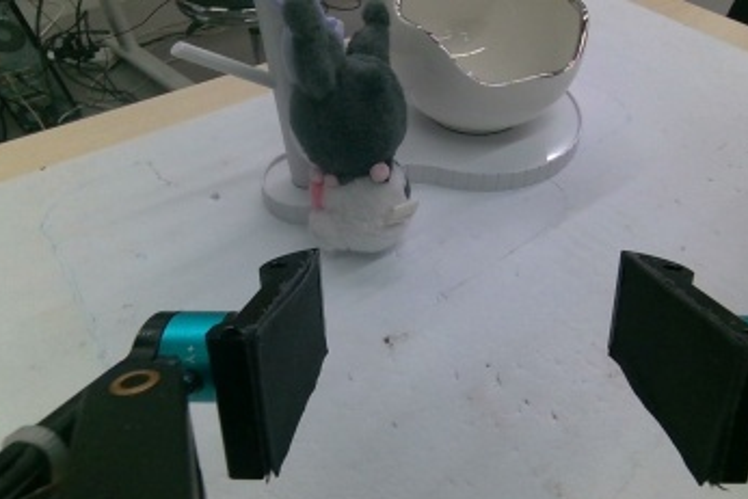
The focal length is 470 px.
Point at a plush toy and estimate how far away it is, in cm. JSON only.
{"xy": [349, 109], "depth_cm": 21.6}
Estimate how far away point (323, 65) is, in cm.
20.1
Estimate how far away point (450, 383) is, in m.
0.228
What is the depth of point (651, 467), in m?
0.208
